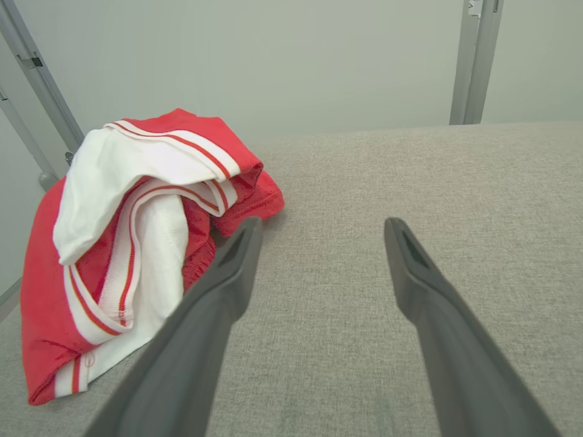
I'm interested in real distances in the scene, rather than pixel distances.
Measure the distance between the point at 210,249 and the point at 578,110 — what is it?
830 mm

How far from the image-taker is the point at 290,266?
0.237 meters

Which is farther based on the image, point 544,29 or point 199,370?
point 544,29

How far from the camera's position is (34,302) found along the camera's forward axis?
205 mm

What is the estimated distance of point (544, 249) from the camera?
0.665 ft

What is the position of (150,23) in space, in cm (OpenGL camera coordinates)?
(-30.4, 42.1, -66.3)

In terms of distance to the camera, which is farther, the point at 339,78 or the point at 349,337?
the point at 339,78

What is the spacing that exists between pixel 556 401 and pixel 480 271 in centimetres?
8.1

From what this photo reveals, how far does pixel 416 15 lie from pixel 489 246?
1.824 feet

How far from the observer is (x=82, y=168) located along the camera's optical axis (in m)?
0.241

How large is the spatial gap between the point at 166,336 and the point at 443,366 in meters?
0.059

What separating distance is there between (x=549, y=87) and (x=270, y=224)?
0.713m

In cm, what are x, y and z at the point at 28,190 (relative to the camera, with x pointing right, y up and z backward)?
(-63.2, 6.7, -76.2)

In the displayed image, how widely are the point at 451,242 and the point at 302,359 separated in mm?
137

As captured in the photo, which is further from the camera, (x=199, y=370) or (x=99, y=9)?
(x=99, y=9)

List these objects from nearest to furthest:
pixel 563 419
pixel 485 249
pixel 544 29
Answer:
pixel 563 419, pixel 485 249, pixel 544 29

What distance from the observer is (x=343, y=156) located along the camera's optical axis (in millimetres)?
361

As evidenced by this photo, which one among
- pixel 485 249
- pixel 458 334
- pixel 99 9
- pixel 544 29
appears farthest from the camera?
pixel 99 9

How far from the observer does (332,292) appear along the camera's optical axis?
0.212 metres

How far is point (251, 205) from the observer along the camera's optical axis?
0.826 feet

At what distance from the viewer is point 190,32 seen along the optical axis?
26.07 inches

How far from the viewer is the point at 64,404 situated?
0.193 metres

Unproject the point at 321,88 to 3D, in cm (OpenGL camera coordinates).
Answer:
(6.7, 29.4, -68.5)
